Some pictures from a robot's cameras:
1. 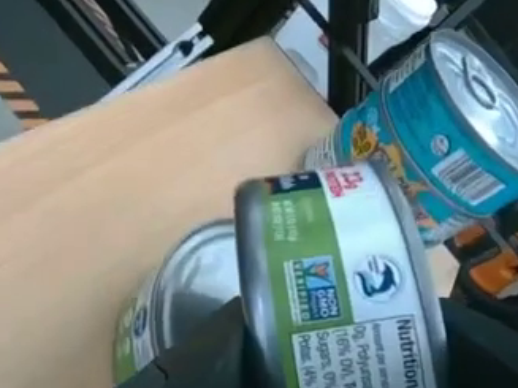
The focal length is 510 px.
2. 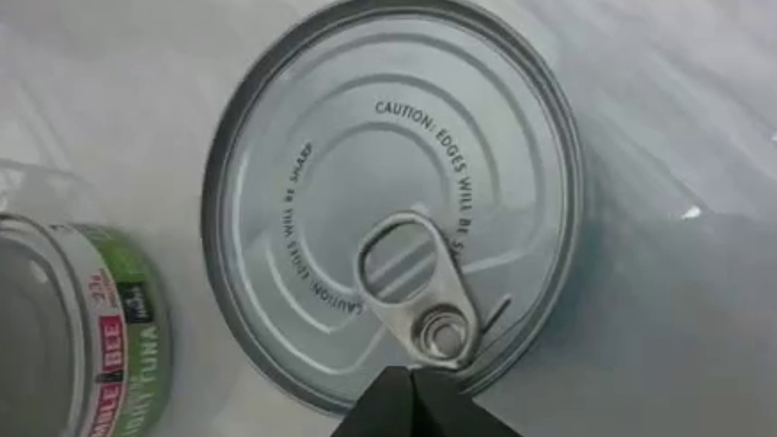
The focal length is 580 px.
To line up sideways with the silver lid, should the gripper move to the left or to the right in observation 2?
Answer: left
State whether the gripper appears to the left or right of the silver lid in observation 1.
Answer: right
